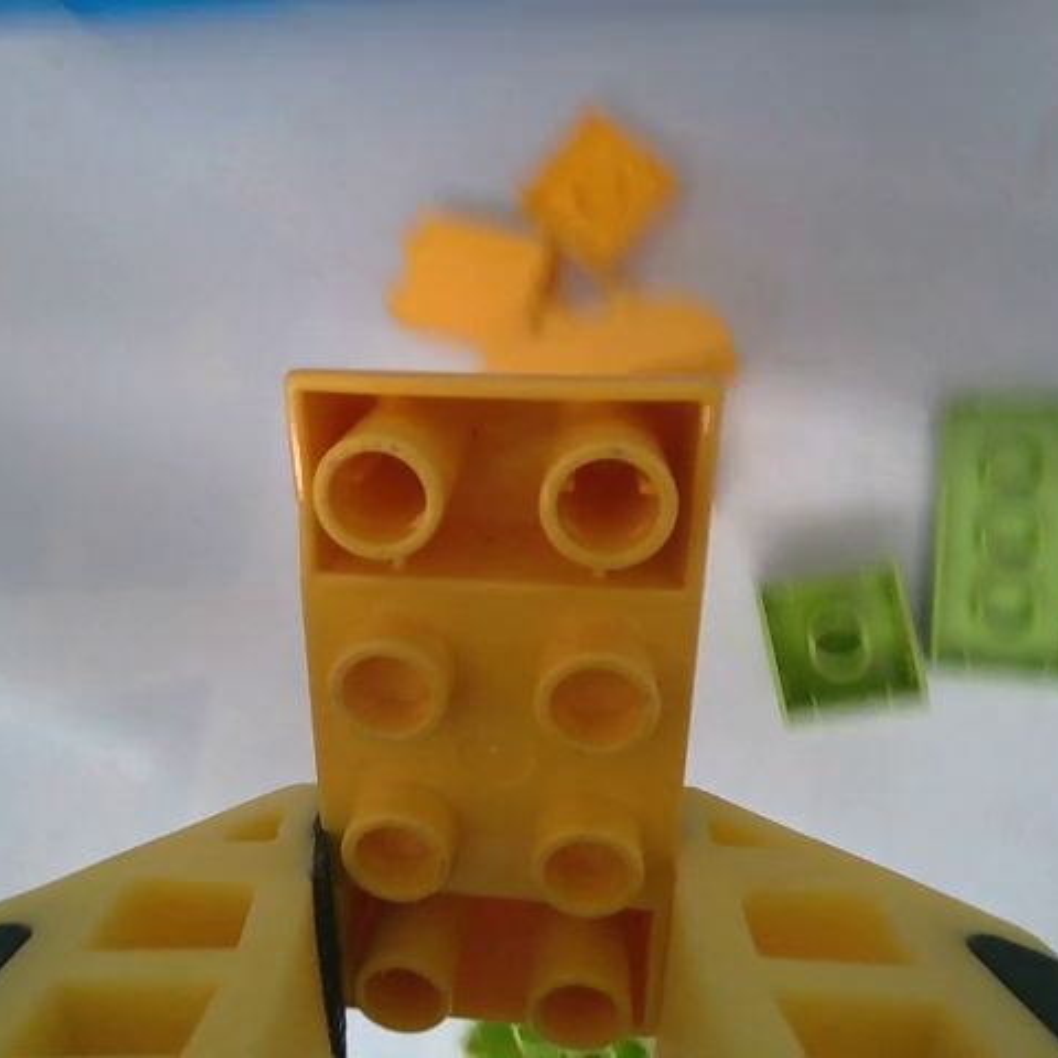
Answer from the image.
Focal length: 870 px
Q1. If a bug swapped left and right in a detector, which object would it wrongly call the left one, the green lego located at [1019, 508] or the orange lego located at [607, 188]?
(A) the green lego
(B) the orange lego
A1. A

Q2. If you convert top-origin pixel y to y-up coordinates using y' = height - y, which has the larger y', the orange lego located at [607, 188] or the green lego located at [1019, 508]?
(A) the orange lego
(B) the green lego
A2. A

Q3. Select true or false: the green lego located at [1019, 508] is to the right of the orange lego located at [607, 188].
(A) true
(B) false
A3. A

